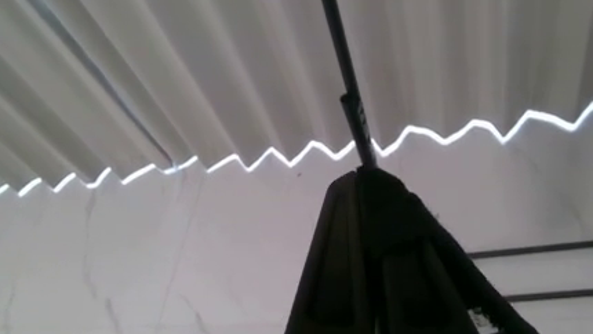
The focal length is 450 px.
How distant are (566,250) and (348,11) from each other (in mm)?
906

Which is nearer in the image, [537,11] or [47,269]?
[537,11]

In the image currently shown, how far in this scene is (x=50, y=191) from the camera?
1.946 m

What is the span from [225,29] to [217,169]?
0.600m

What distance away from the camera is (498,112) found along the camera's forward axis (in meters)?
1.454

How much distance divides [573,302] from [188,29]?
130.0 cm

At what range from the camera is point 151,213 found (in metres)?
1.711

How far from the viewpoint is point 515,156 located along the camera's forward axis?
1413 millimetres

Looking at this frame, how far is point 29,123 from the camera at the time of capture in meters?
1.686

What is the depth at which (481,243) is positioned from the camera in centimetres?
126.7

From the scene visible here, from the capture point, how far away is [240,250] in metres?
1.499

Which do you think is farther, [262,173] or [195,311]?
[262,173]

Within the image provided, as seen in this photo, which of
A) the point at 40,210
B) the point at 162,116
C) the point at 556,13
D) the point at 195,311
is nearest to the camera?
the point at 556,13

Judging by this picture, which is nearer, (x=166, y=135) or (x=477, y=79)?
(x=477, y=79)

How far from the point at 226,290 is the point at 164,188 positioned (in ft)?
1.816

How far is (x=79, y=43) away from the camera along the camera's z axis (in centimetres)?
140.2

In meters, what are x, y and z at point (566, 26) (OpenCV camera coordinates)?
(0.759, -0.394, 1.225)

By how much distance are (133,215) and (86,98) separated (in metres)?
0.458

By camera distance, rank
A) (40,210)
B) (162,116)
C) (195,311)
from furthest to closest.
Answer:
(40,210) > (162,116) > (195,311)

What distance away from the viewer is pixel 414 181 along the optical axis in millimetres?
1456

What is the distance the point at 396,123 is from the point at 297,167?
39.2cm

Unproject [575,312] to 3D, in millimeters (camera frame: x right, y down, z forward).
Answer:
(721, 374, 1072)

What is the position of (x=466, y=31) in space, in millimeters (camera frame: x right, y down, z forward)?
(497, -393, 1290)
